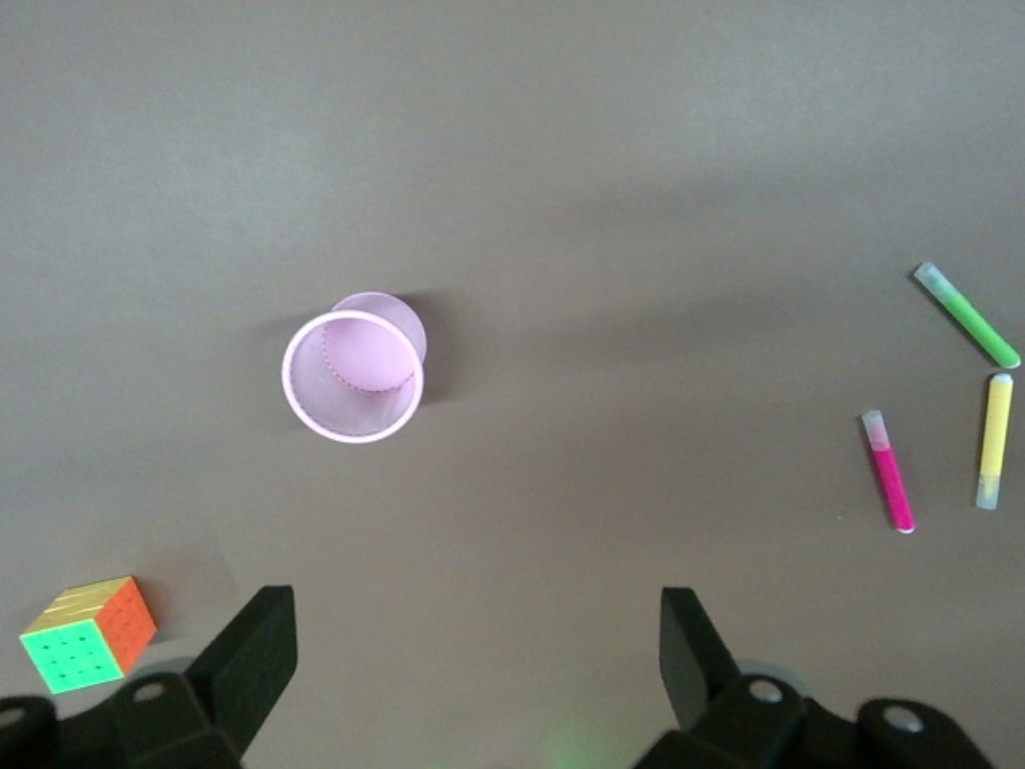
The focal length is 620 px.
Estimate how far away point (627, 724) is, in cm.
63.8
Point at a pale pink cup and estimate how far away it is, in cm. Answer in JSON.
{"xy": [354, 374], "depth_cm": 49.4}
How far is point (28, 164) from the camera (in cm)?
43.4
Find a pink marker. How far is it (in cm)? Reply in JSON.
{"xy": [889, 468], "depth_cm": 55.7}
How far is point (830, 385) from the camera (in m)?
0.538
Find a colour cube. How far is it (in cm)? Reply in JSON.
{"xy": [88, 633], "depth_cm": 48.6}
